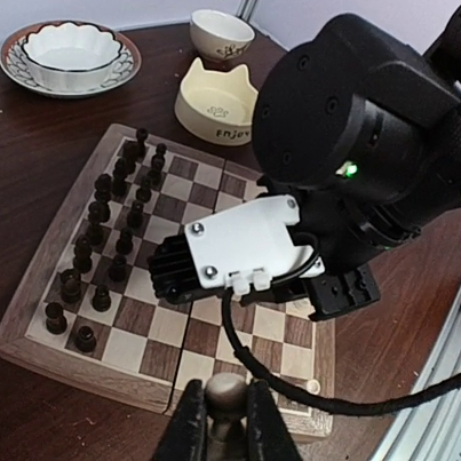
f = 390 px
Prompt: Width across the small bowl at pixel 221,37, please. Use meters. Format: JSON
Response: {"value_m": 0.103}

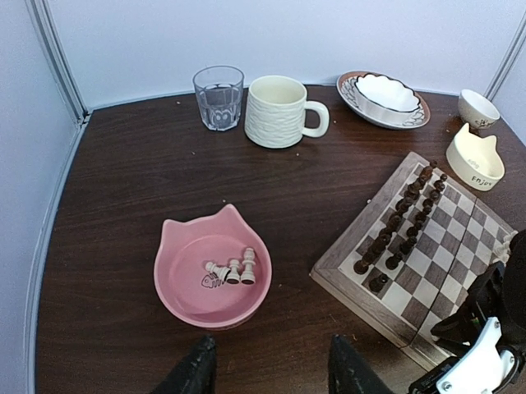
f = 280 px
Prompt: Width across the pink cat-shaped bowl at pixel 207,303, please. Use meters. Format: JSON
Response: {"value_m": 0.125}

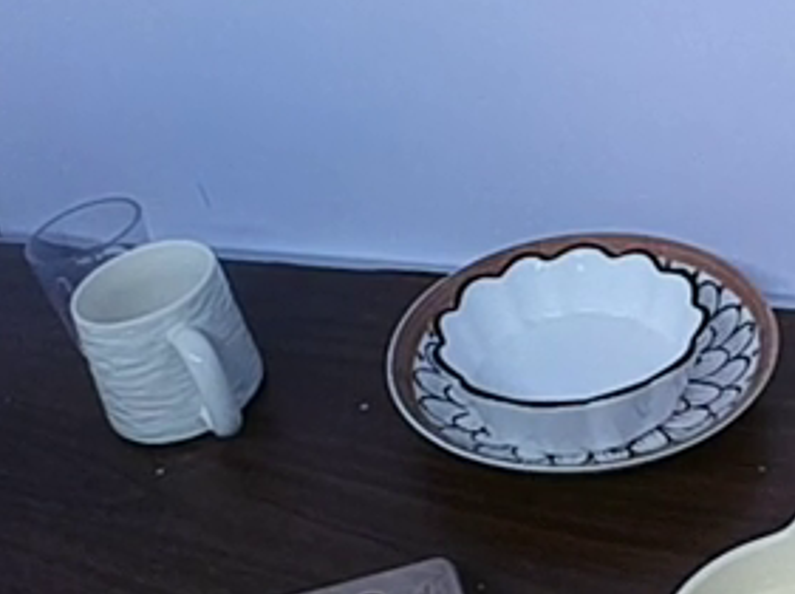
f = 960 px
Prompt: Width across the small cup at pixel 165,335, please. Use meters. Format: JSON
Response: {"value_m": 0.090}

